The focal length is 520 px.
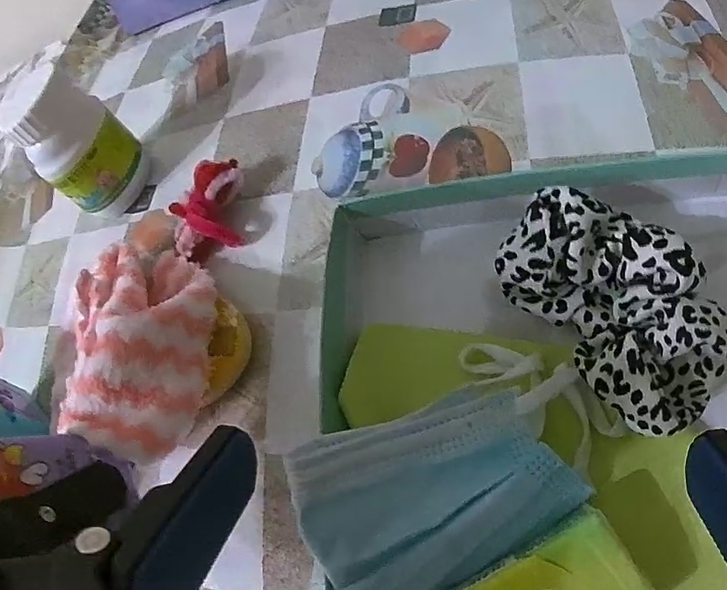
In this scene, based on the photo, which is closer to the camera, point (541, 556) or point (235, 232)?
point (541, 556)

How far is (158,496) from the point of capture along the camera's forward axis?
0.09 meters

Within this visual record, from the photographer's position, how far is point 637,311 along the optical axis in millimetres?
155

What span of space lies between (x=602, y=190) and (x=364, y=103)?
0.14 metres

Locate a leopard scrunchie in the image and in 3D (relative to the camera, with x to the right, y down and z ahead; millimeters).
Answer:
(614,300), at (86, 2, 165)

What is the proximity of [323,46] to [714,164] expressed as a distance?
24.3 centimetres

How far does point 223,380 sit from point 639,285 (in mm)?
173

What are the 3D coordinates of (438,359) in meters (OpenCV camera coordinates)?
(0.030, 0.026, 0.203)

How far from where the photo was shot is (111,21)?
1.462 feet

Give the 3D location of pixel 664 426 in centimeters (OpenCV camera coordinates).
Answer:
(9.2, 4.3, 13.9)

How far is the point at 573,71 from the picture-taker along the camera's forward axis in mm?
237

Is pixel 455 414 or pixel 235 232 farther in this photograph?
pixel 235 232

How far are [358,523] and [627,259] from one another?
4.75 inches

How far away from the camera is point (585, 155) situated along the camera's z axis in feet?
0.71

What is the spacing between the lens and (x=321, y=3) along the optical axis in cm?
33.0

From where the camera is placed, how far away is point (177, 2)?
15.22 inches

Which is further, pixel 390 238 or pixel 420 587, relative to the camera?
pixel 390 238

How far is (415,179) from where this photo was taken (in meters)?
0.24

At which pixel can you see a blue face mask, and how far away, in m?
[433,502], 0.150 m
